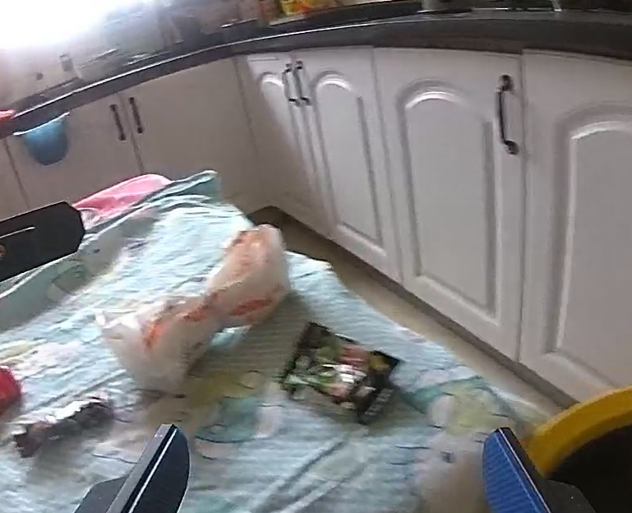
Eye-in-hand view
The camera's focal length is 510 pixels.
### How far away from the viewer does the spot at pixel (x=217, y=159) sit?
1.748 m

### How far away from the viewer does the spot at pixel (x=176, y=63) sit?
1.576 m

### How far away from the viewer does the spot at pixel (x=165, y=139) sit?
1.639 m

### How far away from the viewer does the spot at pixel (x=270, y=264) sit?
0.378 m

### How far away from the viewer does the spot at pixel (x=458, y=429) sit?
0.262 m

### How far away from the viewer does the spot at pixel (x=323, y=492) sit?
0.236 m

